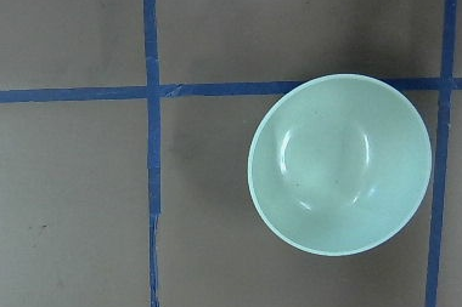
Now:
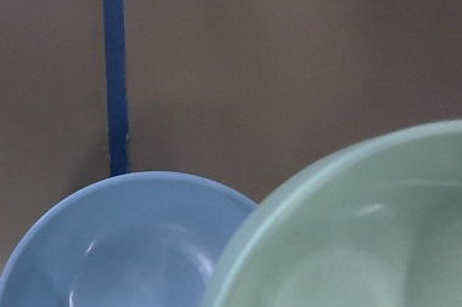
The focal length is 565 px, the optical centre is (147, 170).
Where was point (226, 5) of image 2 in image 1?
out of view
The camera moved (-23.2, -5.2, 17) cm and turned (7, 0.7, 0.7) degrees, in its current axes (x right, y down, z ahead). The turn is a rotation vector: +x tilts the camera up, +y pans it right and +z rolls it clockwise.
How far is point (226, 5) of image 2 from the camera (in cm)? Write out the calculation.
Match in image 1: out of view, so can't triangulate
Depth ~ 27.9 cm
